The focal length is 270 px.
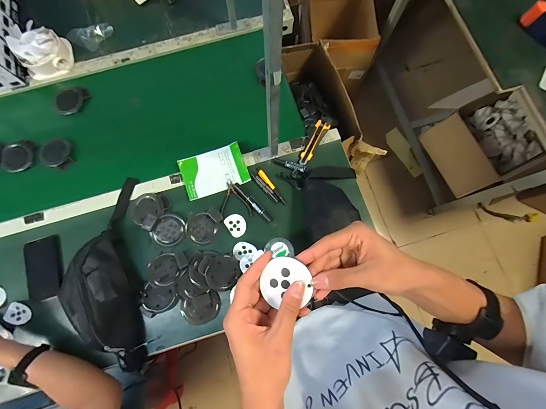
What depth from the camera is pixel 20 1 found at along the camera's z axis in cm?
91.7

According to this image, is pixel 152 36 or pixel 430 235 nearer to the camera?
pixel 152 36

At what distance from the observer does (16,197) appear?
2.543 feet

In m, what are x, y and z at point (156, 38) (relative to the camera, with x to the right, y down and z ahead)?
(-0.369, -0.528, 0.842)

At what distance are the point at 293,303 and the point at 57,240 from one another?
731 mm

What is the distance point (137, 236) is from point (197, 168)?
241 mm

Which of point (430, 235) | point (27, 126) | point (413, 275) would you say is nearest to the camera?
point (413, 275)

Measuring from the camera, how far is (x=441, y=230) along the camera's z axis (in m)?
1.45

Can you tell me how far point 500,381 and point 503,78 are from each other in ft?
3.19

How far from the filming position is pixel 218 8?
87.4 cm

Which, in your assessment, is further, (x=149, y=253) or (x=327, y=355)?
(x=149, y=253)

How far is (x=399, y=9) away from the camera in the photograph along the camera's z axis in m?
1.31

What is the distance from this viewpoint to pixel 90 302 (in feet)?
1.93

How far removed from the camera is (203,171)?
29.12 inches

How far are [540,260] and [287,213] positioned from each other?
1.59m

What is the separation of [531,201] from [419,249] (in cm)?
65.3

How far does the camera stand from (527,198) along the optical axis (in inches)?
56.37

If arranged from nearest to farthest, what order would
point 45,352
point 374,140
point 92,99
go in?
point 45,352, point 92,99, point 374,140

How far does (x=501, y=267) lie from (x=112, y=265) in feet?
5.98

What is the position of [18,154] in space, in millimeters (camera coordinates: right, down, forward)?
(-715, -142, 744)

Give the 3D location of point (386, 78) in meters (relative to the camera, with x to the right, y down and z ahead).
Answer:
(0.663, -0.734, 1.542)

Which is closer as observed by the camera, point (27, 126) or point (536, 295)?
point (536, 295)

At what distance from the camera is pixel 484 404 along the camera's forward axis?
25.2cm
